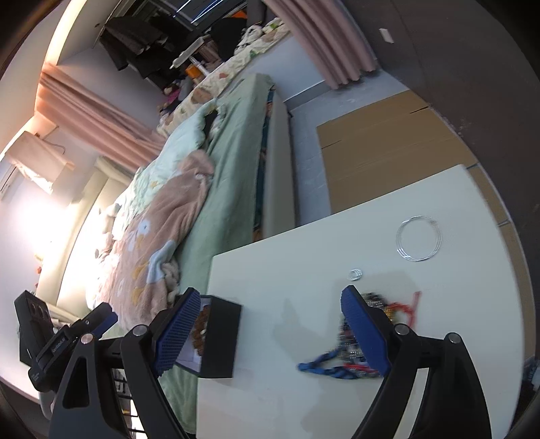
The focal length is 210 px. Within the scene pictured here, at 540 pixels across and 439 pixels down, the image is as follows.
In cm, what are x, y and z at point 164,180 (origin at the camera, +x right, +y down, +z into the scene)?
(-47.9, -22.7, 83.4)

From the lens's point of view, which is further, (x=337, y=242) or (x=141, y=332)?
(x=337, y=242)

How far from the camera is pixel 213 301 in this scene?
0.839 feet

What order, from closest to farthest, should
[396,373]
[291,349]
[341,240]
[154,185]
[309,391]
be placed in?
[396,373] → [309,391] → [291,349] → [341,240] → [154,185]

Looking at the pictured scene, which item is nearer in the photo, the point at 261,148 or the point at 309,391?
the point at 309,391

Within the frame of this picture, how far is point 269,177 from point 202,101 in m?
1.270

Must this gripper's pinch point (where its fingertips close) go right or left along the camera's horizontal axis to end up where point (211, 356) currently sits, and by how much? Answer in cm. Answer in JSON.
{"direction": "left", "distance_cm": 7.7}

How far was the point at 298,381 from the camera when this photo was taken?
19.1cm

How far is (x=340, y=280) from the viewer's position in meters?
0.224

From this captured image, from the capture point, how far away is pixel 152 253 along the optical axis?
46.6 centimetres

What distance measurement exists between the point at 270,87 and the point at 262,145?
0.739m

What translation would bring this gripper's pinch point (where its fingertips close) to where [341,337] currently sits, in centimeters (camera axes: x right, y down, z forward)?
(6.9, 6.8, 4.7)

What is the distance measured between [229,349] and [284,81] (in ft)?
5.558

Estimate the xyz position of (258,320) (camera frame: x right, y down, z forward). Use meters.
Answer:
(-0.017, 0.123, 0.268)

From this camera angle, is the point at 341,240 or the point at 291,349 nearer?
the point at 291,349

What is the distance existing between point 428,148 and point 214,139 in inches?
35.44

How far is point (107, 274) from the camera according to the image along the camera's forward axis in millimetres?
1043

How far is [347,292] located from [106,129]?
240.4 centimetres

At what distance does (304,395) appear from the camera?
0.177 meters

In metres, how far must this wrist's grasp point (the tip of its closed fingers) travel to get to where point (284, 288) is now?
0.145

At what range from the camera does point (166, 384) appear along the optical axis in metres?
0.314

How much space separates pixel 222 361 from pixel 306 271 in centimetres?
16.9

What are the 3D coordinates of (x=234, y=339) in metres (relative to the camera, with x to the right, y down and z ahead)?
(-0.051, 0.156, 0.267)

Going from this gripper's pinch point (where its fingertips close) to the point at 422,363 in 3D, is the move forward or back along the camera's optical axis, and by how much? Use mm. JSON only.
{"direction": "back", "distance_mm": 78}

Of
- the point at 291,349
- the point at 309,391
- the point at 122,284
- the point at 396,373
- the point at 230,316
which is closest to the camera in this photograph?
the point at 396,373

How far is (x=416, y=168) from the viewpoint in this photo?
0.647 meters

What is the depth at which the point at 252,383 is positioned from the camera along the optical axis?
221 millimetres
